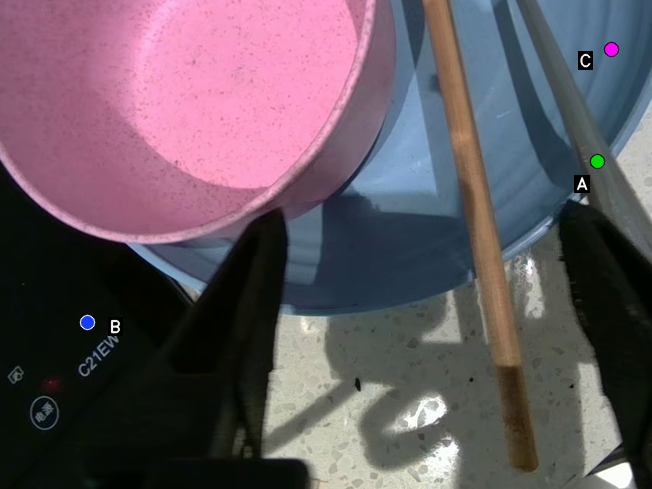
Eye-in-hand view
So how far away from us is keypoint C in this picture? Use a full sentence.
Keypoint C has a depth from the camera of 13.2 cm.
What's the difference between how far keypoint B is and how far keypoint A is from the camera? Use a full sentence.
How much farther keypoint B is than keypoint A from the camera: 7.5 cm.
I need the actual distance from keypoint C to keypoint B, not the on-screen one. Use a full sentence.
The segment joining keypoint C and keypoint B has a length of 20.2 cm.
